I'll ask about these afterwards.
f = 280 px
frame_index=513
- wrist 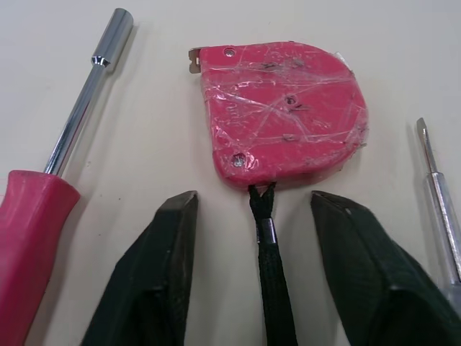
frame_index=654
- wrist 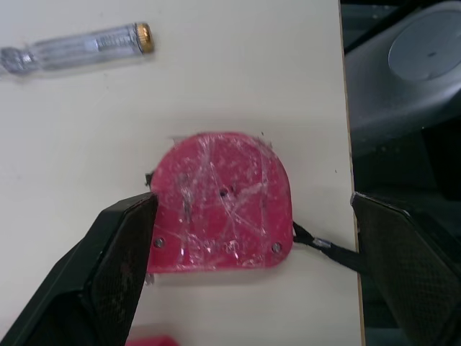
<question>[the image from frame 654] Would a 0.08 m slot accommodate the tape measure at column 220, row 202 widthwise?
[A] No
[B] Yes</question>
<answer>[B]</answer>
